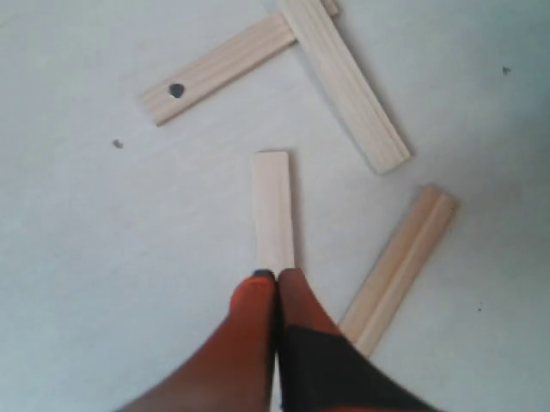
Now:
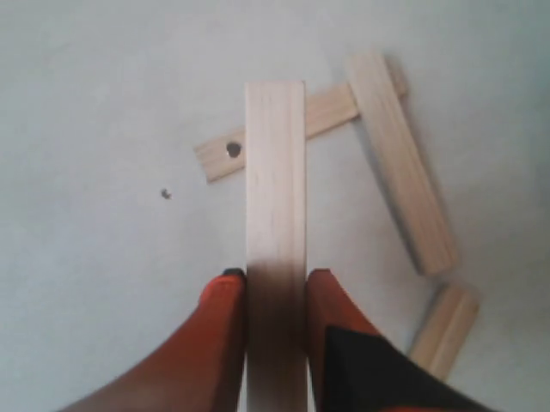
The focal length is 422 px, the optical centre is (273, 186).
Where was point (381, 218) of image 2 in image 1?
[332, 131]
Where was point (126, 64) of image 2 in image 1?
[56, 26]
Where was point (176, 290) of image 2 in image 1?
[145, 232]
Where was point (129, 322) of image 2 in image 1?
[105, 268]
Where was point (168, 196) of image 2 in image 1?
[121, 146]
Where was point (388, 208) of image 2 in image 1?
[337, 120]
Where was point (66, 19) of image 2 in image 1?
out of view
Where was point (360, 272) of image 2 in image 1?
[319, 185]
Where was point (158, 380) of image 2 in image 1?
on the gripper
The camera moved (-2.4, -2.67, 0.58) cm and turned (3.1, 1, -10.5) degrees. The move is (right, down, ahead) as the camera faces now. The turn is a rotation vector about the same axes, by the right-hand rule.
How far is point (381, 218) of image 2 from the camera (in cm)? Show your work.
Match in image 1: (332, 131)
Lens distortion: small
Corrected for the turn = (332, 131) rotated by (-3.1, -1, 10.5) degrees = (331, 165)
Parallax in y = 165 - 218 = -53 px
Pixels from centre = 165 - 186 = -21 px
Depth = (focal length × move down - pixels from centre × move ahead) / parallax = (422 × (-2.67) - (-21) × 0.58) / (-53) = (-1126.74 - (-12.18)) / (-53) = -1114.56 / (-53) = 21.0 cm
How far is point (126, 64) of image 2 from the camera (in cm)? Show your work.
Match in image 1: (56, 26)
Lens distortion: small
Corrected for the turn = (56, 26) rotated by (-3.1, -1, 10.5) degrees = (82, 14)
Parallax in y = 14 - 64 = -50 px
Pixels from centre = 14 - 186 = -172 px
Depth = (focal length × move down - pixels from centre × move ahead) / parallax = (422 × (-2.67) - (-172) × 0.58) / (-50) = (-1126.74 - (-99.76)) / (-50) = -1026.98 / (-50) = 20.5 cm
